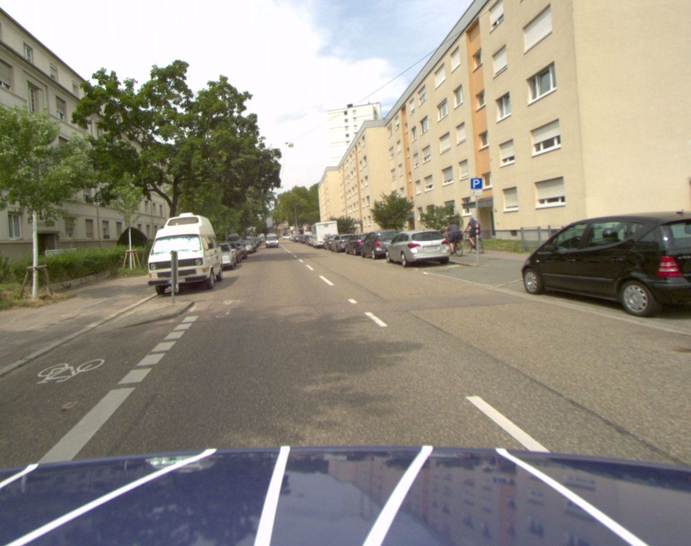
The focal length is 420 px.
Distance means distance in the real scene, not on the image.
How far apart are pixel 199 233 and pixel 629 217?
60.6 feet

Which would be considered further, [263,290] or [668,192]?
[668,192]

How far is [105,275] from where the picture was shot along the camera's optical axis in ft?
60.2

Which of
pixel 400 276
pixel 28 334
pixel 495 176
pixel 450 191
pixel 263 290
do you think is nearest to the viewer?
pixel 28 334

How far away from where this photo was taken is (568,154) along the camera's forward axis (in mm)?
20827

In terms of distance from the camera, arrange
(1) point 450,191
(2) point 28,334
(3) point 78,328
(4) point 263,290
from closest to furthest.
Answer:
(2) point 28,334 → (3) point 78,328 → (4) point 263,290 → (1) point 450,191

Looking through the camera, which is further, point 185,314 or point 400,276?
point 400,276

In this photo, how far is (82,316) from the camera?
9.87 metres

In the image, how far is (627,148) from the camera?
19.9m

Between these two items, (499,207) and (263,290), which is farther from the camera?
(499,207)

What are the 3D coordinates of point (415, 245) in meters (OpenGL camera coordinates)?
(2.55, 1.10, -16.87)

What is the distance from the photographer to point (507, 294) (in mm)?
10161

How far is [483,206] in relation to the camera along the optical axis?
1163 inches

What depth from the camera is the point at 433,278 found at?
1363 centimetres

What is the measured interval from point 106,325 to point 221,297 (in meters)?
3.51

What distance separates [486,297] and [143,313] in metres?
8.08

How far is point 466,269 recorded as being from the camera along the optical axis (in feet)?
50.7

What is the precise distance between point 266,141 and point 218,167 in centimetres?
349

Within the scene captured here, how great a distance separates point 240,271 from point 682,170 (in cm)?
2014

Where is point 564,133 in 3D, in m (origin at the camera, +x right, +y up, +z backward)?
(9.99, 6.57, -20.88)

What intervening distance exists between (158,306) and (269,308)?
3713 millimetres

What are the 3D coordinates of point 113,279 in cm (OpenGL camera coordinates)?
(-1106, -34, -1864)

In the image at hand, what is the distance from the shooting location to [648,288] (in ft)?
22.8
